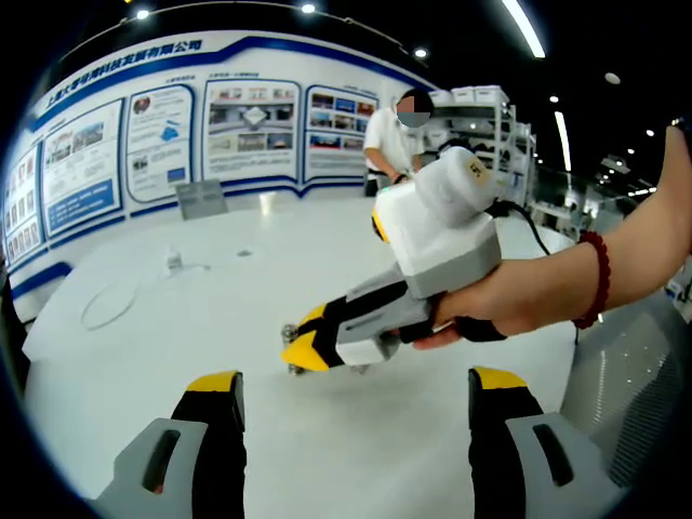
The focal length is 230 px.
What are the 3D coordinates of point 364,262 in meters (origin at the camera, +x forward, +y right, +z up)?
(0.470, 0.027, 0.005)

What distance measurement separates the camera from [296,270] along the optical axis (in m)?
0.422

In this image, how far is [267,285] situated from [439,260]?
1.041ft

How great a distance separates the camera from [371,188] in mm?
1549

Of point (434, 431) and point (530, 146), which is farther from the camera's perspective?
point (530, 146)

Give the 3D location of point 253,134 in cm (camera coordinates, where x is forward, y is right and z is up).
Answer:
(176.3, -92.3, 122.5)

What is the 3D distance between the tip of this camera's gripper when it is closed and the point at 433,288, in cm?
6.2

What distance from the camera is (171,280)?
357 mm

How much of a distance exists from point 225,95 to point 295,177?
1164 millimetres

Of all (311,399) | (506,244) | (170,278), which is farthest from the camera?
(506,244)

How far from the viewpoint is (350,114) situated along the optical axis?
2.228 meters

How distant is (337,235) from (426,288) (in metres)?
0.528

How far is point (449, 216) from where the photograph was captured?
105 mm

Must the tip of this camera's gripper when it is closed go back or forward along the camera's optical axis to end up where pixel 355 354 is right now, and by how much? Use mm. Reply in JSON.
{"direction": "forward", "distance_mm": 24}

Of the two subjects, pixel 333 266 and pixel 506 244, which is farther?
pixel 506 244

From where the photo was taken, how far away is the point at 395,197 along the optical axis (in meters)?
0.118

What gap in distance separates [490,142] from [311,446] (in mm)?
4121

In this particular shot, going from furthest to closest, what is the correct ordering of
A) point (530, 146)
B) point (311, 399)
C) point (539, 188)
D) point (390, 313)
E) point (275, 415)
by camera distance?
point (539, 188), point (530, 146), point (311, 399), point (275, 415), point (390, 313)

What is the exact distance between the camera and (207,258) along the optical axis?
0.460 meters

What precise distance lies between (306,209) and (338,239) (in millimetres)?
443

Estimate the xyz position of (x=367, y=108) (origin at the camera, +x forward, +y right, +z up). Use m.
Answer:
(2.298, 0.185, 1.882)

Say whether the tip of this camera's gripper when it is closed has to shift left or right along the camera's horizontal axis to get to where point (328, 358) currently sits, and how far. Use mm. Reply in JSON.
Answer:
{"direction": "left", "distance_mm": 21}

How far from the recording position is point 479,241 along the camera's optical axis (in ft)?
0.359

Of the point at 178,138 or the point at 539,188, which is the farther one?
the point at 539,188

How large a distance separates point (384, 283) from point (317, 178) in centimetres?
240.5

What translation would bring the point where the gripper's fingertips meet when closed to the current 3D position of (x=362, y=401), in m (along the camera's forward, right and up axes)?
(0.067, 0.007, -0.066)

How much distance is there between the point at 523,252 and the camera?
1.949ft
